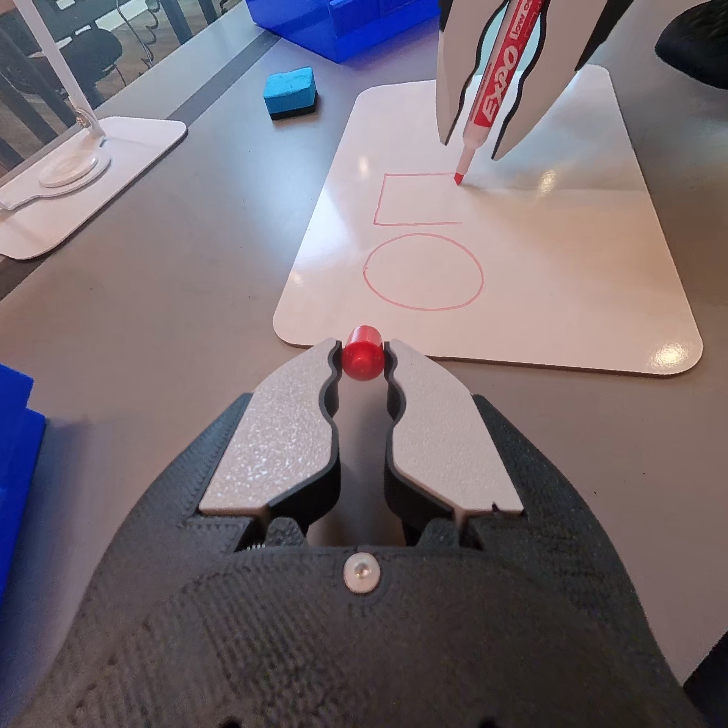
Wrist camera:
Question: depth of the whiteboard at pixel (551,275)
Measure in inches. A rough figure will do. Just the number.
Answer: 7

Question: Depth to the blue eraser at pixel (291,92), please. Measure in inches. A rough figure will do. Just the number.
Answer: 12

Question: Give the depth of the red marker cap at pixel (362,354) relative to the camera. Measure in inches. A rough figure will do. Just the number.
Answer: 5

Question: I want to know how far the red circle at pixel (423,272) is from the camera. Measure in inches. A rough figure will do. Just the number.
Answer: 8

Question: How far is the blue bin at pixel (342,27) from me, looking through this camera? Measure in inches. A rough figure will do. Just the number.
Answer: 13

Question: Determine whether point (317,313) is positioned at a distance of less than 3.5 inches from the camera. True or false?
Answer: false

Question: What distance is point (391,532) from the camera at? Measure in inches. A rough figure will do. Just the number.
Answer: 5

